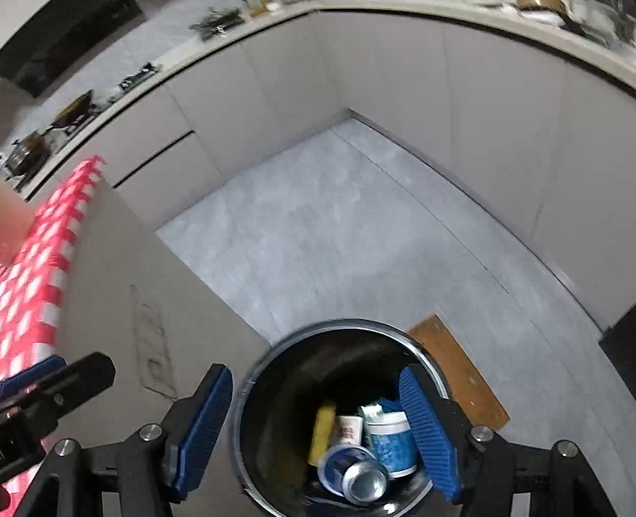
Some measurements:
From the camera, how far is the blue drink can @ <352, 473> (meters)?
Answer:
It's about 0.329m away.
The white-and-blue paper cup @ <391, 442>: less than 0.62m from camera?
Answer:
Yes
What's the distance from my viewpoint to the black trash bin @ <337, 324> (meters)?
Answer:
Roughly 0.351m.
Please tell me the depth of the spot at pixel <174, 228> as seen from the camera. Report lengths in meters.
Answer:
1.777m.
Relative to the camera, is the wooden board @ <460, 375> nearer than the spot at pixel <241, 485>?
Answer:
No
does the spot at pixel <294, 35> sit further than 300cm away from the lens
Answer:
No
